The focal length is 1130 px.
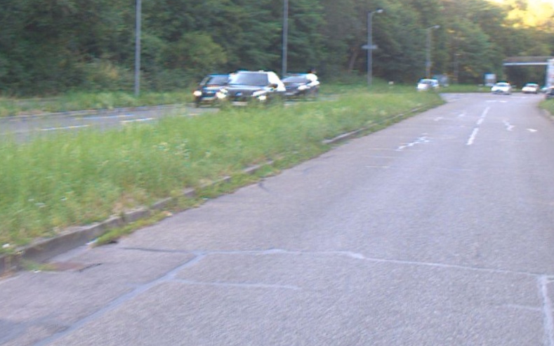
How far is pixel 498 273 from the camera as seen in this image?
382 inches

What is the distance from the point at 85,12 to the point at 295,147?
2731cm

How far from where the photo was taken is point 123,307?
25.2ft

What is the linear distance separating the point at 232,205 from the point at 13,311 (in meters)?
6.61

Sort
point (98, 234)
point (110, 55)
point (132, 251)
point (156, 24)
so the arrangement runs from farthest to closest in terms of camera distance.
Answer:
1. point (156, 24)
2. point (110, 55)
3. point (98, 234)
4. point (132, 251)

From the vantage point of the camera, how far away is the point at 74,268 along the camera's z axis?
9.27 meters

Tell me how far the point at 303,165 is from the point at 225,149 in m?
2.50

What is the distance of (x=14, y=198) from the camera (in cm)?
1038

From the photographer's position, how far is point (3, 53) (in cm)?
4601

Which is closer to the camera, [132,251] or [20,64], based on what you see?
[132,251]

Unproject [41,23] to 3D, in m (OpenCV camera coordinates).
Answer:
(-9.87, -5.94, 46.67)

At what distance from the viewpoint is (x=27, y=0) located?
45.5m

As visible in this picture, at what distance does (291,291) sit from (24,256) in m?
2.30

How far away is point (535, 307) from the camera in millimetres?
8322

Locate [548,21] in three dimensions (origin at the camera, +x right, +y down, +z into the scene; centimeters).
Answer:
(1368, -731, 5771)

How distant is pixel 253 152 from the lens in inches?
735

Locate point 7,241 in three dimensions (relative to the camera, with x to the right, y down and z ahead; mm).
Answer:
(-2203, 532, 9233)

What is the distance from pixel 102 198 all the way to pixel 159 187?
70.6 inches

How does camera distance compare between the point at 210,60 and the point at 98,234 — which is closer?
the point at 98,234

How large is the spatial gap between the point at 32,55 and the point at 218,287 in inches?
1666

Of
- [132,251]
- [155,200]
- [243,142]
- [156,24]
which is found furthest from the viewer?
[156,24]

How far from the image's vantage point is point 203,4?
75782 millimetres

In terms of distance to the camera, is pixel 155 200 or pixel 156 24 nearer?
pixel 155 200
